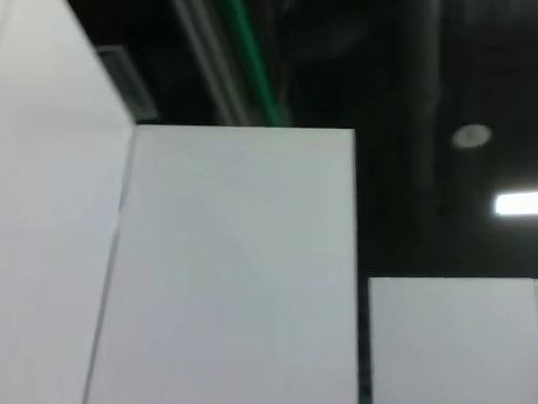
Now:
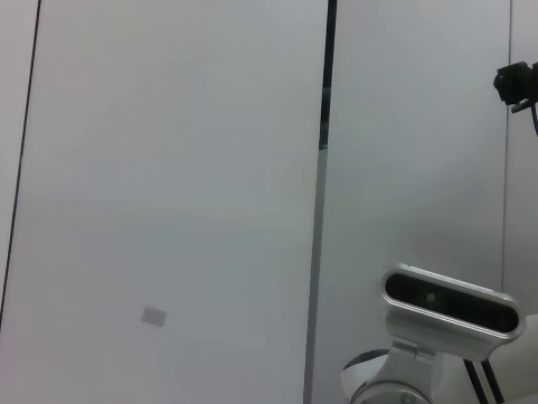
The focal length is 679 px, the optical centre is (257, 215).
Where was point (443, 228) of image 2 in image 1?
out of view
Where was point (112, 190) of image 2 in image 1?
out of view
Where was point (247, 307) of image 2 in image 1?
out of view
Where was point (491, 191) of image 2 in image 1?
out of view
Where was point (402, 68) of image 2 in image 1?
[438, 368]
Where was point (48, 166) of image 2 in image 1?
out of view
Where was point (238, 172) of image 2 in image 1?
out of view
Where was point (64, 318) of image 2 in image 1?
out of view
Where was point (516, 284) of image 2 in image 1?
out of view
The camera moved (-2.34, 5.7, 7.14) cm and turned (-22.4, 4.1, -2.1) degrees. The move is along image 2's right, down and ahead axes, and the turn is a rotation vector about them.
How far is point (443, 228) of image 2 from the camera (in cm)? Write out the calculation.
Same point in image 1: out of view, so can't triangulate
Depth by eye ≈ 132.1 cm
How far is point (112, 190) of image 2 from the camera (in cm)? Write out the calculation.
Same point in image 1: out of view, so can't triangulate
Depth by eye ≈ 83.9 cm
